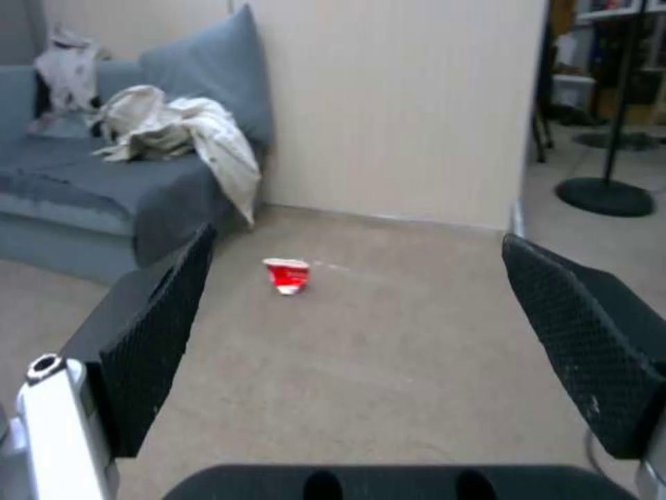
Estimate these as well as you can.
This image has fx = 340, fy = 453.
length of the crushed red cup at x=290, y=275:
13.1 cm
